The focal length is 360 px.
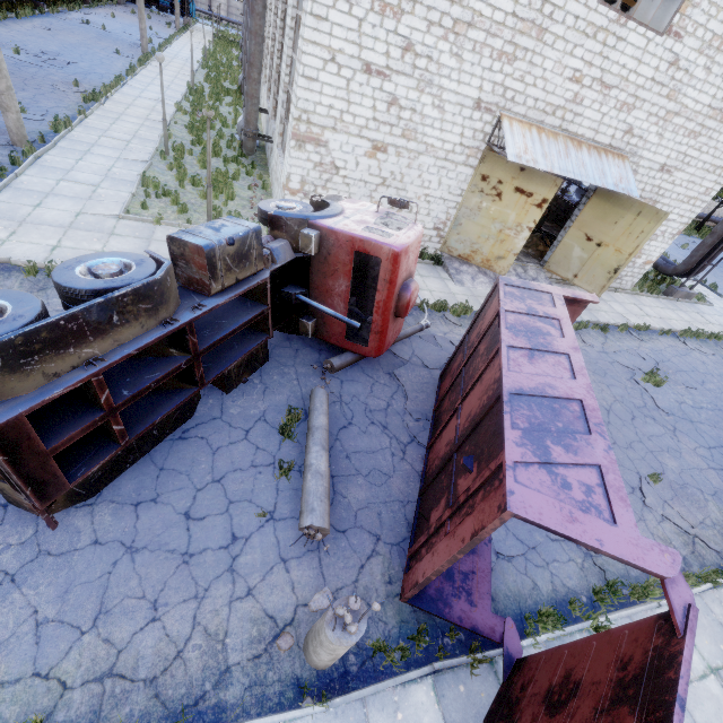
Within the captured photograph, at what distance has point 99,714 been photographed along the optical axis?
3930 millimetres

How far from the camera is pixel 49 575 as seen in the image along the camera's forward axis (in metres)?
4.64

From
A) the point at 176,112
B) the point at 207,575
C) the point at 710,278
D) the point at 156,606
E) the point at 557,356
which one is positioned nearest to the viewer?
the point at 156,606

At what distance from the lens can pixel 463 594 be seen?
5.73 m

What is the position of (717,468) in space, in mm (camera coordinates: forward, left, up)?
(10141, -9998, -2995)

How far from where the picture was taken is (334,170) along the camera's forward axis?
38.9 ft

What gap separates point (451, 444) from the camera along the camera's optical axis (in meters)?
6.24

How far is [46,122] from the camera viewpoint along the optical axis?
47.8 feet

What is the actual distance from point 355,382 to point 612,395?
27.9 ft

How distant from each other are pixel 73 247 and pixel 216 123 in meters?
14.3

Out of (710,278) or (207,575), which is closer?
(207,575)

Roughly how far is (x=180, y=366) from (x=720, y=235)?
83.4 ft

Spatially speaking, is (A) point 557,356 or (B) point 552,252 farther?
(B) point 552,252

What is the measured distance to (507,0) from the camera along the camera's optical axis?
9.81 m

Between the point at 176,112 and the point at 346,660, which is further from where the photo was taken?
the point at 176,112

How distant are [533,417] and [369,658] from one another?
3.94 m

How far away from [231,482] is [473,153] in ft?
41.9

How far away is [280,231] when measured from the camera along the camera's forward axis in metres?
7.66

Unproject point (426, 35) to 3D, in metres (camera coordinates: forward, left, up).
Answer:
(9.95, -1.79, 8.97)

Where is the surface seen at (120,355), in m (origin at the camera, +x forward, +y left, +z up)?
(4.67, 3.12, 0.08)

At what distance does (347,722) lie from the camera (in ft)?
14.5

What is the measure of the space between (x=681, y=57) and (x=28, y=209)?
20628 mm

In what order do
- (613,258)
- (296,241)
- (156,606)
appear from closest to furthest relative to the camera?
(156,606), (296,241), (613,258)
